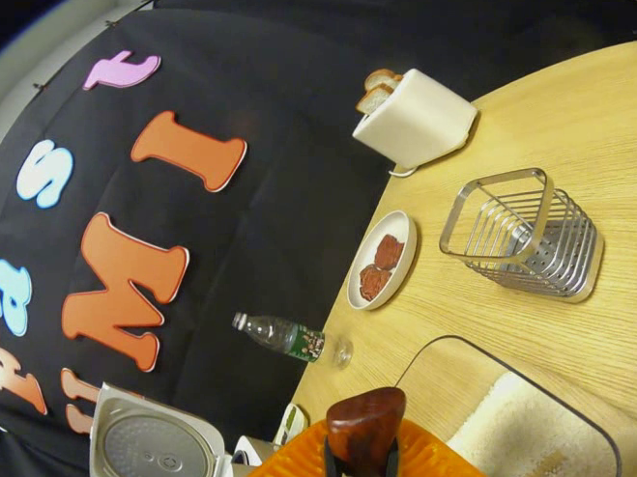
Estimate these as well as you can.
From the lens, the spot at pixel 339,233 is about 74.7 cm away.
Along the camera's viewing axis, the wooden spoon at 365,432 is 7.7 cm out.
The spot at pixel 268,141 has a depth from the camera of 71.9 cm.
